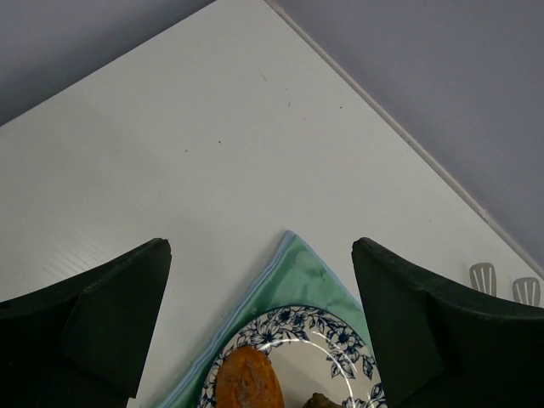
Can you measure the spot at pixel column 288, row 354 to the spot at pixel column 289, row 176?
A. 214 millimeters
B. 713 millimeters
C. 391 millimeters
A
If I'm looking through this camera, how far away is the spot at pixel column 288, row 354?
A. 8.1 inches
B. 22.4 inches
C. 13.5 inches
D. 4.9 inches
C
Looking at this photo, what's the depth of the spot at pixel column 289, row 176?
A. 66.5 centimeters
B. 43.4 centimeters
B
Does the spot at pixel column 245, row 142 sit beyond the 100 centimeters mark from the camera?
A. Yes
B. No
B
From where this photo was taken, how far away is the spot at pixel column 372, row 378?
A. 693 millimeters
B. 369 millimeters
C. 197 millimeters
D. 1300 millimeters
B
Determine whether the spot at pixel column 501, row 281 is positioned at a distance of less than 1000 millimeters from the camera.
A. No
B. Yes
B
